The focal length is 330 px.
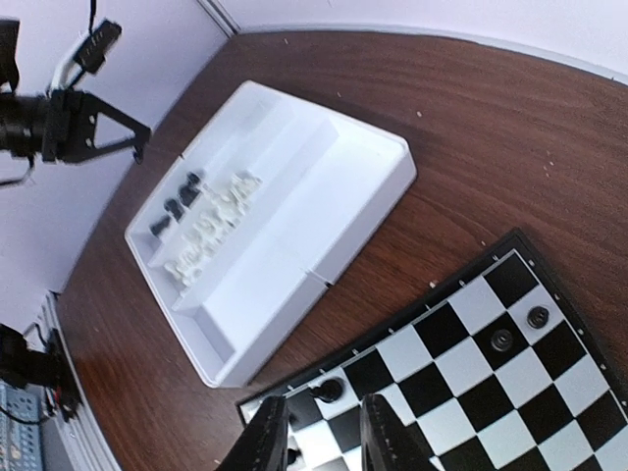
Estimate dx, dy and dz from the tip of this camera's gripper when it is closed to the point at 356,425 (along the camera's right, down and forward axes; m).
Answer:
(0.026, 0.089, 0.127)

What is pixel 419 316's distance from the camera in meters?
0.232

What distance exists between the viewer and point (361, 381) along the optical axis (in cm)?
23.1

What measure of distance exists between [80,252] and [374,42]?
647 millimetres

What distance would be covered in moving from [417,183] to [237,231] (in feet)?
0.588

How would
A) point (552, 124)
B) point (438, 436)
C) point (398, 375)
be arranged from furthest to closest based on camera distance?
point (552, 124)
point (398, 375)
point (438, 436)

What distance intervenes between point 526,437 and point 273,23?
71.7cm

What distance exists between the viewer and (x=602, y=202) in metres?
0.208

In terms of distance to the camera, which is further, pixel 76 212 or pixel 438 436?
pixel 76 212

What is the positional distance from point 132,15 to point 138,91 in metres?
0.163

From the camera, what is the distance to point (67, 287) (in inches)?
21.06

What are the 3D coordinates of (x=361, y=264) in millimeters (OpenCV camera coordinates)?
(37, 28, 288)

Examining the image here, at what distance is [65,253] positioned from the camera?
546mm

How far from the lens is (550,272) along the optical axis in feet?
0.655

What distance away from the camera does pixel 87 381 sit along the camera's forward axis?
401mm

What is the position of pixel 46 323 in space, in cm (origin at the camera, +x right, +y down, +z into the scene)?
(-58.3, 19.4, 52.8)

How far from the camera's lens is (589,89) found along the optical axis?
0.243m

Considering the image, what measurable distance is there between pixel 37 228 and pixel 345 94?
611 millimetres

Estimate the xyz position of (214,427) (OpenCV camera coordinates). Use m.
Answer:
(-0.105, 0.195, 0.284)

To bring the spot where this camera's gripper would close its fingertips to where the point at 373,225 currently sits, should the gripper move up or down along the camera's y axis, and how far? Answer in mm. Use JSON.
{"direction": "up", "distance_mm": 61}

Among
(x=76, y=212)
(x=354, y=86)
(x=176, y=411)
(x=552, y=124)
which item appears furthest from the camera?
(x=76, y=212)

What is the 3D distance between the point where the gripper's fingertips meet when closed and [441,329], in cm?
15.6

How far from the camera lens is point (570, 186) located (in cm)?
22.6

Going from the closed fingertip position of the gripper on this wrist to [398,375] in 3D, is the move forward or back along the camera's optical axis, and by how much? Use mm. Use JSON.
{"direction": "forward", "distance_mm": 130}

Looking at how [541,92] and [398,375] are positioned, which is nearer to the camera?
[398,375]

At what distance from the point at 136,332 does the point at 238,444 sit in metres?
0.401

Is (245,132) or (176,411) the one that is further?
(245,132)
